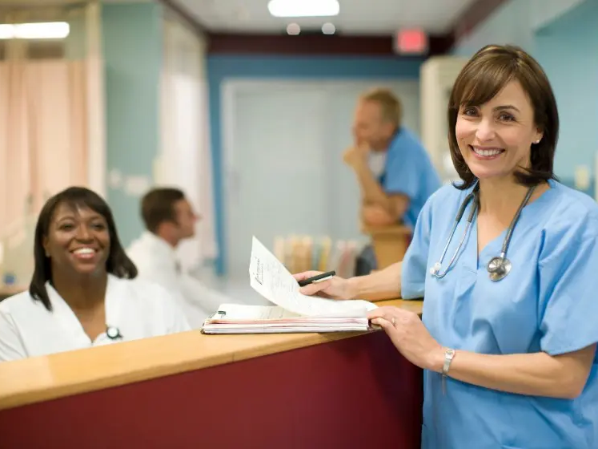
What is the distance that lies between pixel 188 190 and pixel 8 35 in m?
1.92

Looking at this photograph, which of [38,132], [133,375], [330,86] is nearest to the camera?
[133,375]

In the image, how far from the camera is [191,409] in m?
0.95

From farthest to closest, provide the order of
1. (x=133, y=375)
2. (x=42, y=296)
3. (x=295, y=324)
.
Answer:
(x=42, y=296), (x=295, y=324), (x=133, y=375)

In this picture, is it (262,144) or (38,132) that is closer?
(38,132)

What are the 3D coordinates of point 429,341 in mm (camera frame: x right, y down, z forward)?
(205, 183, 1043)

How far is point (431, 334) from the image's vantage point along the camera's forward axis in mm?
1113

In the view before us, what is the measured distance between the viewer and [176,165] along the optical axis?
18.6 ft

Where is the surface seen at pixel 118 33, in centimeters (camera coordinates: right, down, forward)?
(-138, -146, 510)

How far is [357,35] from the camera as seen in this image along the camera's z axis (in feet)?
23.5

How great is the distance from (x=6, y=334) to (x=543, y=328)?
3.78ft

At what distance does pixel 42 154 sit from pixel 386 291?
157 inches

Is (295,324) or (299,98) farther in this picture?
(299,98)

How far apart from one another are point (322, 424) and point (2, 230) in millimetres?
4185

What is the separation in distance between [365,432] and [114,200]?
14.0 feet

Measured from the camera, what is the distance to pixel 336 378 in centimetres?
112

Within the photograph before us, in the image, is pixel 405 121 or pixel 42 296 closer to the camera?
pixel 42 296

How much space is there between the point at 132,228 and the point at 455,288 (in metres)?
4.37

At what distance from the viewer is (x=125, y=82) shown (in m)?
5.14

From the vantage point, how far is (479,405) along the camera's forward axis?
107 cm

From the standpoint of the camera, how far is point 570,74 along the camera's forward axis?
395 centimetres

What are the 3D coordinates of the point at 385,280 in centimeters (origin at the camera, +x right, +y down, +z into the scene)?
(18, 12, 140)

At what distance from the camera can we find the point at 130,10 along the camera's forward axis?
5.06m
